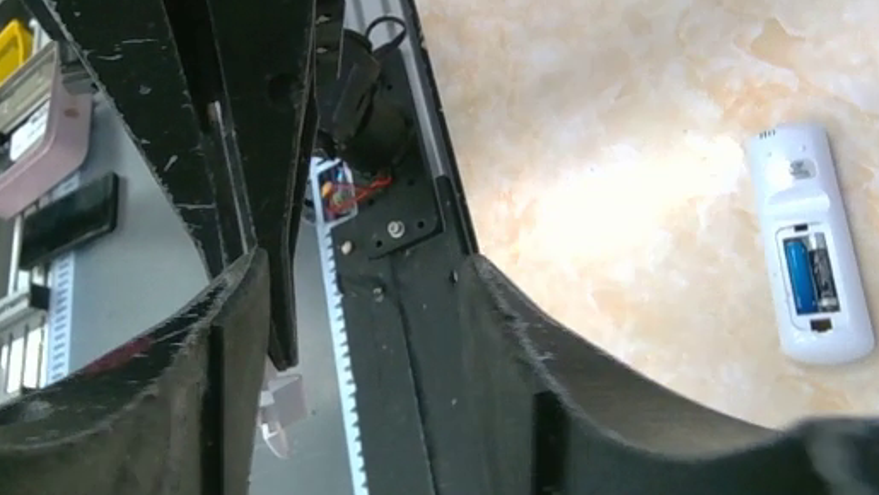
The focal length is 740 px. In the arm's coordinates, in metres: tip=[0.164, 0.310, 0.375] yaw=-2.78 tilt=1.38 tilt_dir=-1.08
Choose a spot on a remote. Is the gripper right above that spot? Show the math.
Remote: at (821, 316)
Spot straight below the gripper: (707, 449)
Error right in the image ≈ 0.075 m
Error up in the image ≈ 0.063 m
Image right, in the arm's axes = (cos(yaw), sin(yaw)) = (cos(-2.78), sin(-2.78)) = (-0.935, -0.354)
Image up, in the arm's axes = (-sin(yaw), cos(yaw)) = (0.354, -0.935)
Move = error right · image right + error up · image up = 0.075 · (-0.935, -0.354) + 0.063 · (0.354, -0.935) = (-0.048, -0.085) m
New position = tip + move = (0.164, 0.310) + (-0.048, -0.085) = (0.116, 0.225) m
Distance to move = √((-0.048)² + (-0.085)²) = 0.098 m
Lined up (within 0.02 m)? 0.098 ≥ 0.02, so no
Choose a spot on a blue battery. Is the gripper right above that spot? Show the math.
Blue battery: at (796, 256)
Spot straight below the gripper: (707, 449)
Error right in the image ≈ 0.070 m
Error up in the image ≈ 0.098 m
Image right, in the arm's axes = (cos(yaw), sin(yaw)) = (cos(-2.78), sin(-2.78)) = (-0.935, -0.354)
Image up, in the arm's axes = (-sin(yaw), cos(yaw)) = (0.354, -0.935)
Move = error right · image right + error up · image up = 0.070 · (-0.935, -0.354) + 0.098 · (0.354, -0.935) = (-0.031, -0.116) m
New position = tip + move = (0.164, 0.310) + (-0.031, -0.116) = (0.133, 0.194) m
Distance to move = √((-0.031)² + (-0.116)²) = 0.120 m
Lined up (within 0.02 m)? 0.120 ≥ 0.02, so no
